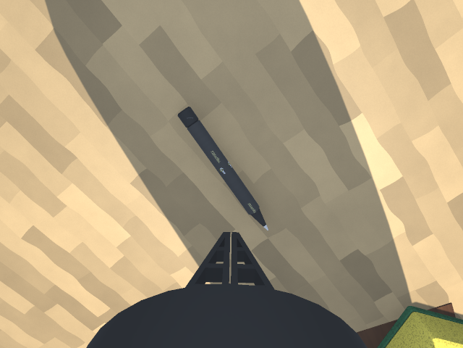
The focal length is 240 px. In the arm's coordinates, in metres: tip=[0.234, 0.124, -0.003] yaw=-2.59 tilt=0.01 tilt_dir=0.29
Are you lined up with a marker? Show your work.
Marker: pixel (221, 164)
Going straight down, the gripper lands at: (232, 192)
Offset right in the picture ≈ -0.009 m
Offset up in the picture ≈ 0.029 m
Picture right, in the arm's axes = (cos(yaw), sin(yaw)) = (cos(-2.59), sin(-2.59)) = (-0.852, -0.524)
Picture up, in the arm's axes = (-sin(yaw), cos(yaw)) = (0.524, -0.852)
Move = offset right × picture right + offset up × picture up = -0.009 × (-0.852, -0.524) + 0.029 × (0.524, -0.852) = (0.023, -0.020) m
Goal = tip + move = (0.234, 0.124) + (0.023, -0.020) = (0.257, 0.104) m
Distance to move = √(0.023² + (-0.020)²) = 0.030 m
Lined up (within 0.02 m)? 0.030 ≥ 0.02, so no
